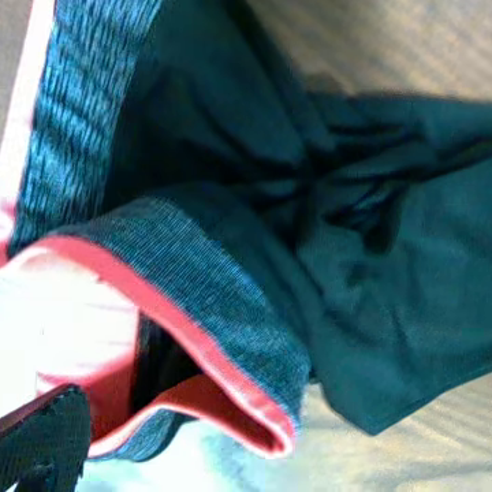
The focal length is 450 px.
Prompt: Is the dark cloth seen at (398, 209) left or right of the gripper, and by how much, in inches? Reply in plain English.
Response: Around 2.2 inches to the right.

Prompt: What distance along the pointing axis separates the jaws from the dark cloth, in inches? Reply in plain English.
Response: About 5.5 inches, forward only.

